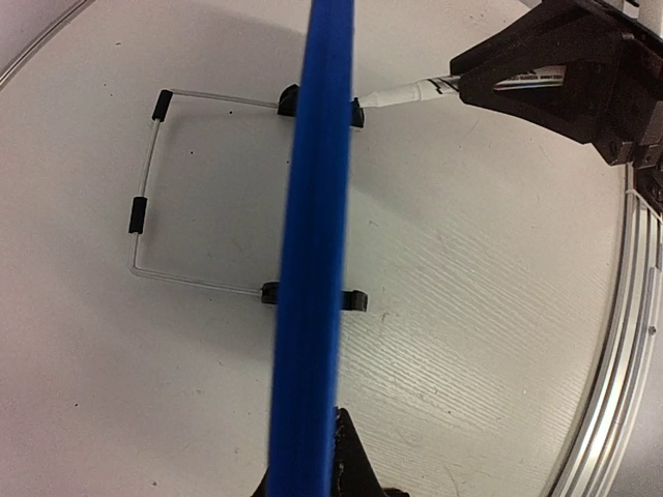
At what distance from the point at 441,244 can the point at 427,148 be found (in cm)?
9.0

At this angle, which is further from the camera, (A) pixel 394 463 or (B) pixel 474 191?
(B) pixel 474 191

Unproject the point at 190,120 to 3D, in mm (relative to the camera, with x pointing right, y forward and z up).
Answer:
(-112, 273, 103)

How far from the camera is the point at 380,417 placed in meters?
0.235

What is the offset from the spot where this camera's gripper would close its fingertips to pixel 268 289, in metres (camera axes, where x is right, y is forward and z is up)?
(-0.038, 0.148, 0.019)

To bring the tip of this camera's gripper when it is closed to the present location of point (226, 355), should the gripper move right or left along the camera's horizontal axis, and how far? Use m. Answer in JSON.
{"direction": "left", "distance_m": 0.067}

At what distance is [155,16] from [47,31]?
0.153m

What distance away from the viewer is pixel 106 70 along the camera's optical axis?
275 millimetres

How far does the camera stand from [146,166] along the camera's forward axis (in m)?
0.256

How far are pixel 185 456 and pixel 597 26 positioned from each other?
349 millimetres

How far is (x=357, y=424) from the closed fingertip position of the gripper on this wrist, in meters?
0.161

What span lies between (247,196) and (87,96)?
0.640 feet

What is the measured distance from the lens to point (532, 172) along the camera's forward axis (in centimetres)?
32.1

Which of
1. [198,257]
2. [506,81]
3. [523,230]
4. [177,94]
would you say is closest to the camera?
[506,81]

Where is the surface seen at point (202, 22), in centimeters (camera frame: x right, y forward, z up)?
(-12.6, 30.6, 23.0)

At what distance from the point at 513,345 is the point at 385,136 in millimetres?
215

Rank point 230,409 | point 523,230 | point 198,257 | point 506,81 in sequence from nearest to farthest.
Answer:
point 506,81
point 230,409
point 198,257
point 523,230

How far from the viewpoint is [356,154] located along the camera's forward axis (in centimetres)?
28.8

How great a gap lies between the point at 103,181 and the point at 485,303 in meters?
0.333

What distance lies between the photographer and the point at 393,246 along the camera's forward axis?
0.891ft

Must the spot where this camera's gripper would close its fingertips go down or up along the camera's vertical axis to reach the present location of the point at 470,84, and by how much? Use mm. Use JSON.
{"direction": "up", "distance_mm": 123}

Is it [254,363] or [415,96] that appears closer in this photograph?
[415,96]

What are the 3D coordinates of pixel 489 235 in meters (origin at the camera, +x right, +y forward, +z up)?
(0.148, 0.290, 0.006)

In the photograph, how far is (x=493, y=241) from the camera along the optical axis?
11.39 inches

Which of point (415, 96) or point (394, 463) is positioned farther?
point (394, 463)

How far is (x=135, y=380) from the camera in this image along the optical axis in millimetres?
214

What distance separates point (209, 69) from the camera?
0.952ft
